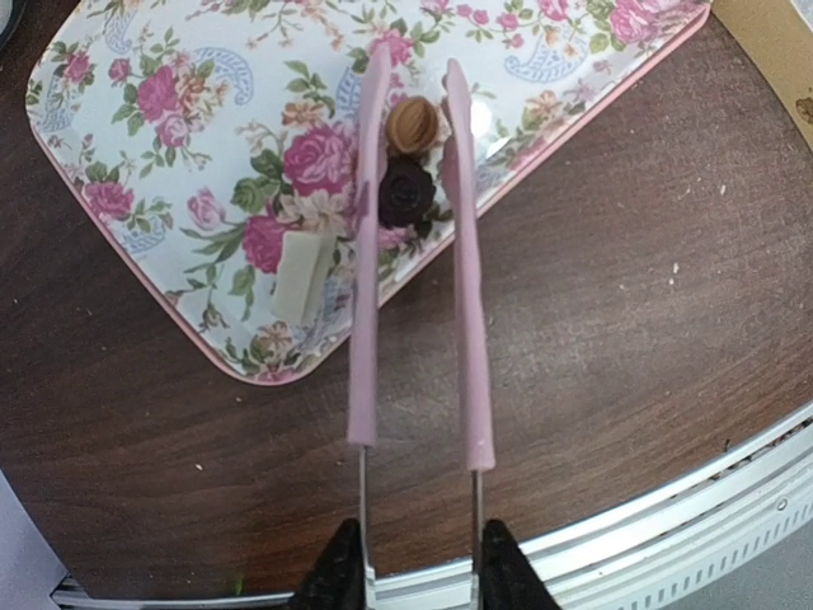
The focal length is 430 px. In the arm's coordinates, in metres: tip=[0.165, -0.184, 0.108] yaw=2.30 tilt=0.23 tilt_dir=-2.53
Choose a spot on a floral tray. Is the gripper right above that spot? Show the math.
Floral tray: at (154, 115)
Spot straight below the gripper: (415, 390)
Error right in the picture ≈ -0.120 m
Error up in the picture ≈ 0.130 m
Picture right, in the arm's axes = (cos(yaw), sin(yaw)) = (cos(2.30), sin(2.30)) = (-0.666, 0.746)
Picture up, in the arm's axes = (-sin(yaw), cos(yaw)) = (-0.746, -0.666)
Move = error right · picture right + error up · picture up = -0.120 · (-0.666, 0.746) + 0.130 · (-0.746, -0.666) = (-0.017, -0.176) m
Goal = tip + move = (0.165, -0.184) + (-0.017, -0.176) = (0.148, -0.360) m
Length of the move = √((-0.017)² + (-0.176)²) = 0.177 m
Lined up (within 0.02 m)? 0.177 ≥ 0.02, so no
